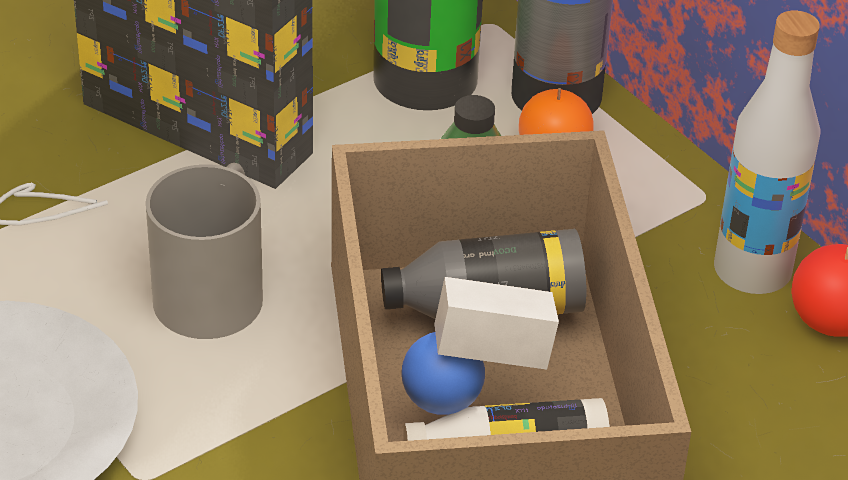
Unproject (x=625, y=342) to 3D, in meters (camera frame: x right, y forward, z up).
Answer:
(0.140, 1.503, -0.071)

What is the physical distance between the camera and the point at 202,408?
60.01 inches

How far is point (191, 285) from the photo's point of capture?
1.54m

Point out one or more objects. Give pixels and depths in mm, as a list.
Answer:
- block [496, 323]: 1423 mm

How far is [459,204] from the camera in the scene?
5.244 feet

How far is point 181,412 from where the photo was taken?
1521mm

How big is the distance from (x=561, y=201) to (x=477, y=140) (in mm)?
88

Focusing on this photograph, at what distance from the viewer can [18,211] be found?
1674 millimetres

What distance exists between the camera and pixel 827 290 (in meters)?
1.56

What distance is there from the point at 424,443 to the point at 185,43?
45.7 centimetres

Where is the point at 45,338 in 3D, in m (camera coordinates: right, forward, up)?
(-0.272, 1.554, -0.071)

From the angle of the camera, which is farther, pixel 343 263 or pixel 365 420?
pixel 343 263

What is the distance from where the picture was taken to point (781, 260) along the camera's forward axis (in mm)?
1613

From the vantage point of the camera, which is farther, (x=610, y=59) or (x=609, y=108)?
(x=610, y=59)

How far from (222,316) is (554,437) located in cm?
31.8

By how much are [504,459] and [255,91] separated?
0.42m

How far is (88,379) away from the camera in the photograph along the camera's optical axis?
1.53 metres

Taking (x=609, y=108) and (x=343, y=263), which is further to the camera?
(x=609, y=108)
